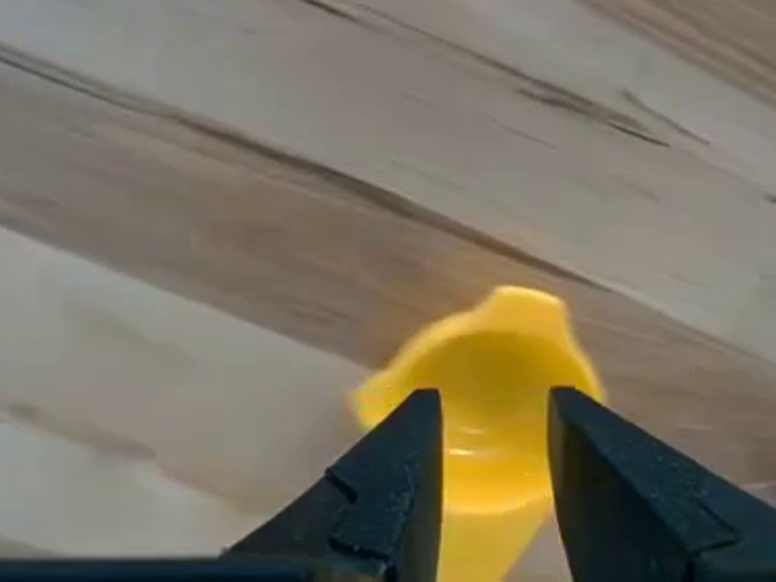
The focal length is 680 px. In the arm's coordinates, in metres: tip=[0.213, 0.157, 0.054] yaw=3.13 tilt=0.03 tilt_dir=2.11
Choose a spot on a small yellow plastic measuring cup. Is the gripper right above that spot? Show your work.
Small yellow plastic measuring cup: pixel (496, 352)
Spot straight below the gripper: (475, 267)
Error right in the picture ≈ 0.004 m
Error up in the picture ≈ -0.014 m
Picture right, in the arm's axes = (cos(yaw), sin(yaw)) = (cos(3.13), sin(3.13)) = (-1.000, 0.012)
Picture up, in the arm's axes = (-sin(yaw), cos(yaw)) = (-0.012, -1.000)
Move = error right × picture right + error up × picture up = 0.004 × (-1.000, 0.012) + (-0.014) × (-0.012, -1.000) = (-0.004, 0.014) m
New position = tip + move = (0.213, 0.157) + (-0.004, 0.014) = (0.209, 0.171) m
Distance to move = √((-0.004)² + 0.014²) = 0.015 m
Lined up (within 0.02 m)? 0.015 < 0.02, so yes
